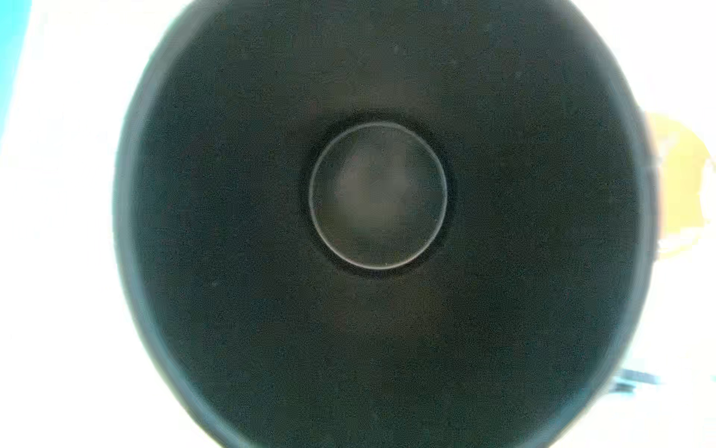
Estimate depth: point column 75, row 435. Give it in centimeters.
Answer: Around 20.4 centimeters.
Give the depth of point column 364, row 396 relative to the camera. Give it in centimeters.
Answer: Estimated at 6.6 centimeters.
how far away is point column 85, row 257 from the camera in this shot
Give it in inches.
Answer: Point column 85, row 257 sits about 7.8 inches away.
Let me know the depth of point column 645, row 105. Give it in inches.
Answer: It's about 8.1 inches away.
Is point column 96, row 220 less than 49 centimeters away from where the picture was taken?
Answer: Yes.
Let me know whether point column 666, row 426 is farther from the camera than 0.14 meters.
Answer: Yes.
